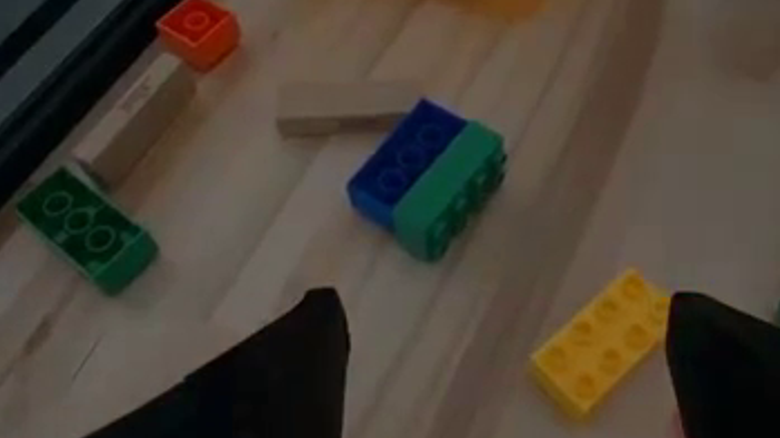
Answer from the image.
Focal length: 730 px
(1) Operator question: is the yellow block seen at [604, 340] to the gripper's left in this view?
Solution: no
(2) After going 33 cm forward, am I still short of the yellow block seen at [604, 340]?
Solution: no
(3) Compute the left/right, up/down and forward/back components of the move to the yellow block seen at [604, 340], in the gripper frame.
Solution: right by 5.3 cm, then down by 10.2 cm, then forward by 17.1 cm
